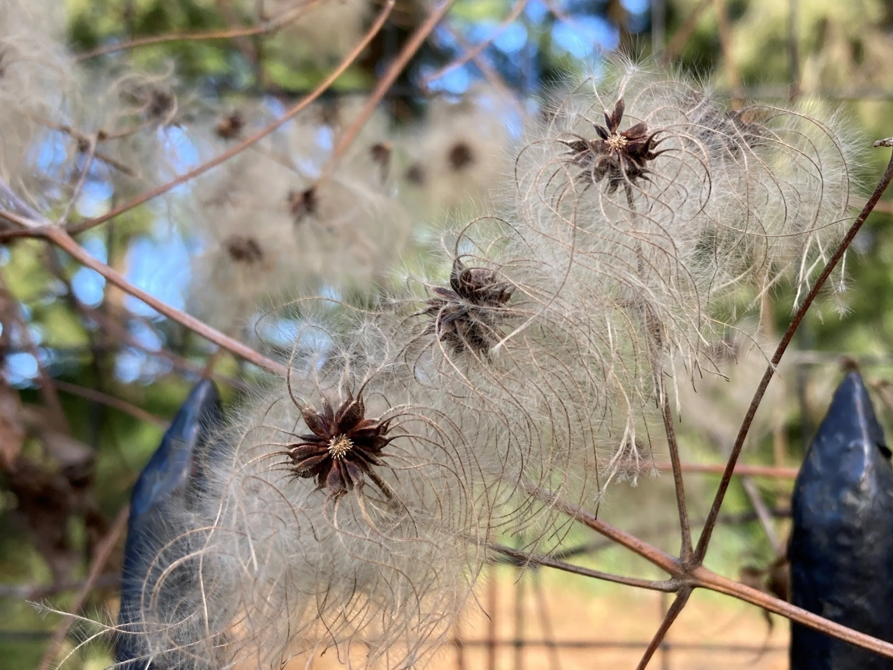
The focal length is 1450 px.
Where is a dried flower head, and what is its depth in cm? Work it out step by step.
Pixel: (679, 199)
Edges: (516, 177), (845, 218)
Size in pixels = sqrt((845 - 516)^2 + (218 - 177)^2) = 332 px
Physical size ≈ 4.9 cm
Distance = focal length * physical size / size in pixels = 1450 * 4.9 / 332 = 21.4 cm
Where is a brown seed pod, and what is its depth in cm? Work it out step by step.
Pixel: (341, 447)
Edges: (288, 455), (392, 439)
Size in pixels = sqrt((392 - 288)^2 + (455 - 439)^2) = 105 px
Physical size ≈ 1.4 cm
Distance = focal length * physical size / size in pixels = 1450 * 1.4 / 105 = 19.3 cm
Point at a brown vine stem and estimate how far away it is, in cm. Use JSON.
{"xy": [723, 583], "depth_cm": 20.1}
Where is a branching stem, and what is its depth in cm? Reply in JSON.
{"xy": [808, 301], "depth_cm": 19.6}
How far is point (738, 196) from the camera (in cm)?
21.7
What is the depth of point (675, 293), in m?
0.208
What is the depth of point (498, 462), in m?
0.208
